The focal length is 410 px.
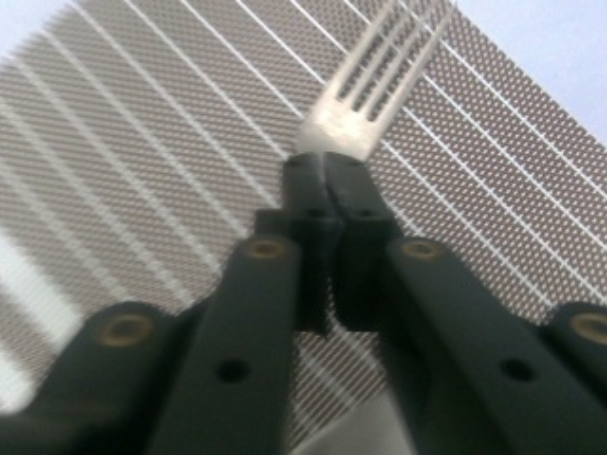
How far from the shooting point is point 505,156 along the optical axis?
5.20 inches

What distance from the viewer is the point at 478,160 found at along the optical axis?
5.17 inches

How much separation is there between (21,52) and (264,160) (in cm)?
8.2

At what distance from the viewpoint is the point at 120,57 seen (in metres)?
0.126

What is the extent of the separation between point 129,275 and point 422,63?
0.112m

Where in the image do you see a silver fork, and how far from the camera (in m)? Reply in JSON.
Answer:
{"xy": [368, 90], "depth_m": 0.131}

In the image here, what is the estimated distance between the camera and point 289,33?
0.431ft

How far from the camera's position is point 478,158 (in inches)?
5.17

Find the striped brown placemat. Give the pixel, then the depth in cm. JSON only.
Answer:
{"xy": [128, 190], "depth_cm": 12.2}

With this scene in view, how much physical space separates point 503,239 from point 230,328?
10.0cm

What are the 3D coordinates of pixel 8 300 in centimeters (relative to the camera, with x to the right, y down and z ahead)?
(-8.5, 2.1, 11.5)

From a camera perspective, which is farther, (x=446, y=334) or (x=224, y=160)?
(x=224, y=160)

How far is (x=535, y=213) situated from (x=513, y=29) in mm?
62

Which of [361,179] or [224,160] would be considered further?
[224,160]

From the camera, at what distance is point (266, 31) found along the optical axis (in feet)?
0.429

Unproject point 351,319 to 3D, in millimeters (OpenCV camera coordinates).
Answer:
(11, 21, 92)

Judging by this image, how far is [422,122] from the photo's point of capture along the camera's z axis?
0.431ft

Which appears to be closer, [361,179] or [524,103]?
[361,179]

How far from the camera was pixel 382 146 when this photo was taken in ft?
0.424
